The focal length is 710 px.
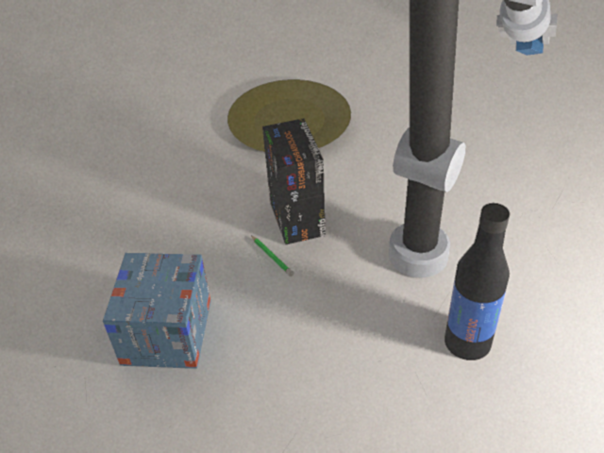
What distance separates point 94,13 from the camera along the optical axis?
156.2cm

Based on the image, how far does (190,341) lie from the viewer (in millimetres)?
861

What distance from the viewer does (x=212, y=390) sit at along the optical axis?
0.881 metres

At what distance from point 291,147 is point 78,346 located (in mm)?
387

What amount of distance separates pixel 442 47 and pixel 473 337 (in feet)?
1.150

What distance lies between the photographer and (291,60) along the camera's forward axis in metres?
1.397

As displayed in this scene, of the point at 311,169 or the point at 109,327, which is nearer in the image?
the point at 109,327

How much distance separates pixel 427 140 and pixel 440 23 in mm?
166

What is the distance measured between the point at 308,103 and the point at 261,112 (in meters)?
0.086

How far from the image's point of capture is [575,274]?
989mm

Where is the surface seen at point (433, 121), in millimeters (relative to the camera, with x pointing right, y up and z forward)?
(149, 119, 806)

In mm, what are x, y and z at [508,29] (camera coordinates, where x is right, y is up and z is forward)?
(301, 287, 1040)

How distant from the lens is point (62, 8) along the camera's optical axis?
5.195 ft

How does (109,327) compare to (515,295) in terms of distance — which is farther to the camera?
(515,295)

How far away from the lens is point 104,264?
3.401 ft

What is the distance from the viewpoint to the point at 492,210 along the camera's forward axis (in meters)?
0.755

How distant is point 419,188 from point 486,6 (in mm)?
786

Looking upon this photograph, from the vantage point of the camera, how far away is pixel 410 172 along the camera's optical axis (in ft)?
2.886

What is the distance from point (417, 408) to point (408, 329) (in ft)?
0.378

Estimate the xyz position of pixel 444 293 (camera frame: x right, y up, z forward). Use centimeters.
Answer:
(19.5, -9.2, 97.3)
